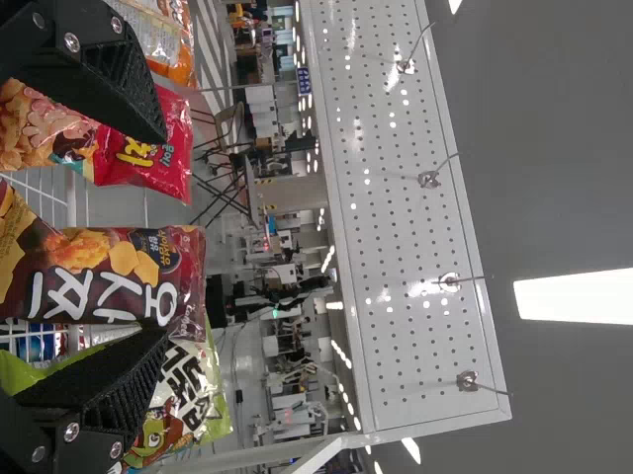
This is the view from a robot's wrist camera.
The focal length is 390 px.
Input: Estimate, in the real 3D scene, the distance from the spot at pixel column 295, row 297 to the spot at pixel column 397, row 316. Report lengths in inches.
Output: 161.1 in.
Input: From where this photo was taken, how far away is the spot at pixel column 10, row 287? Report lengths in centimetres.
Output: 33.8 cm.
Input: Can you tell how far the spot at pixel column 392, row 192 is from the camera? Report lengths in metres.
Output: 0.534 m.
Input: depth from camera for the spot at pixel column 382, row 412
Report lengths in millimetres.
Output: 482 mm.
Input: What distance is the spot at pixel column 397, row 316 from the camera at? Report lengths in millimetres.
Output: 502 mm.
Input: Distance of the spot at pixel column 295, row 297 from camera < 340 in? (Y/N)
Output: Y.
